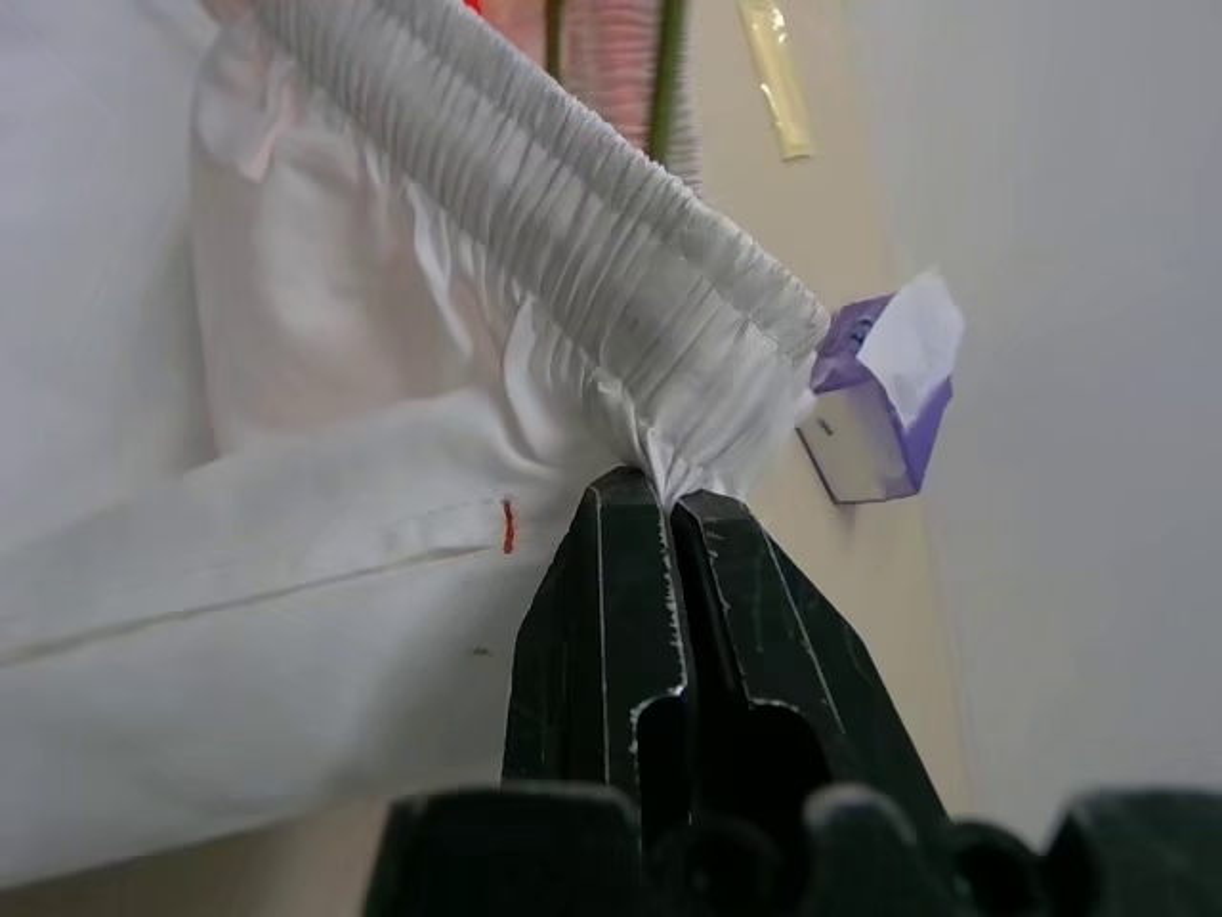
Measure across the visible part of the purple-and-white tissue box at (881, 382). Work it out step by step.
True span ≈ 14.4 cm
Edges: (854, 502), (904, 288)
Span in the image = √((904 − 854)² + (502 − 288)²) = 220 px
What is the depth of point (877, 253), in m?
0.625
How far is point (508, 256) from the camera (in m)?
0.104
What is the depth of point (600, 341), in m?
0.096
